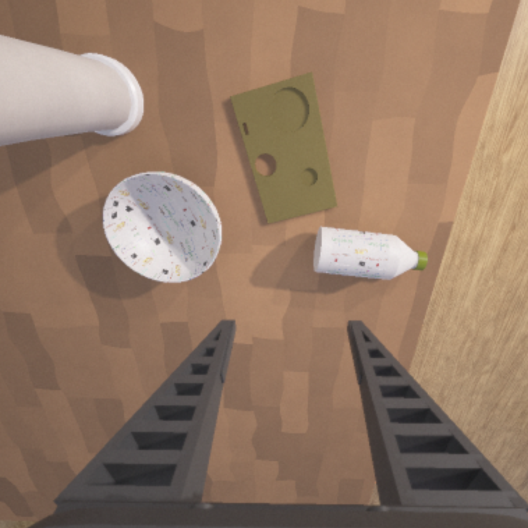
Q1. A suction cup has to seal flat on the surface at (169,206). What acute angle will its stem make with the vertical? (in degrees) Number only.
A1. 1

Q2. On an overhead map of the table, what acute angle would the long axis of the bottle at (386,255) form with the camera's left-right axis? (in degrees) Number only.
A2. 5

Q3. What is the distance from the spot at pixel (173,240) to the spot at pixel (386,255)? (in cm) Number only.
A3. 32.4

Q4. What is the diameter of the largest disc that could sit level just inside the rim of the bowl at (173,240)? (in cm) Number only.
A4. 15.2

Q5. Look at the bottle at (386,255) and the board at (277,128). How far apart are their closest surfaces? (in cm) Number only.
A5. 2.3

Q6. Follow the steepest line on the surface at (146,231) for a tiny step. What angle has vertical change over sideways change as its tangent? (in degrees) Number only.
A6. 37

